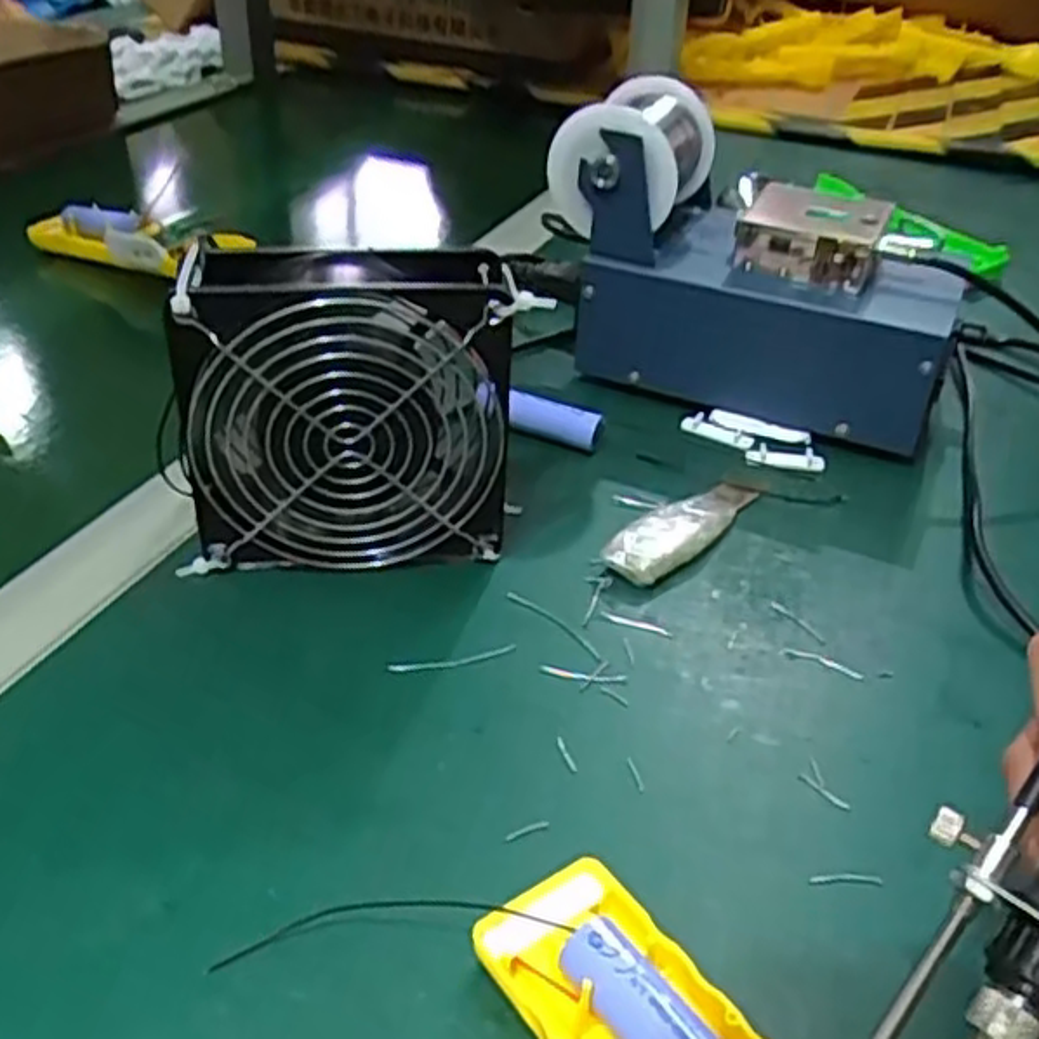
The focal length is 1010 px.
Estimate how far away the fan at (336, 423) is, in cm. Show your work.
Opposite edges: (164, 307), (552, 305)
Physical span ≈ 15.0 cm
Span in pixels = √((552 - 164)² + (307 - 305)²) = 388 px
Depth = focal length · physical span / span in pixels = 1010 · 15.0 / 388 = 39.0 cm
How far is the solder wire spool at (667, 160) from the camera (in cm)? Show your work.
Opposite edges: (547, 156), (714, 156)
Physical span ≈ 8.6 cm
Span in pixels = 714 - 547 = 167 px
Depth = focal length · physical span / span in pixels = 1010 · 8.6 / 167 = 52.0 cm
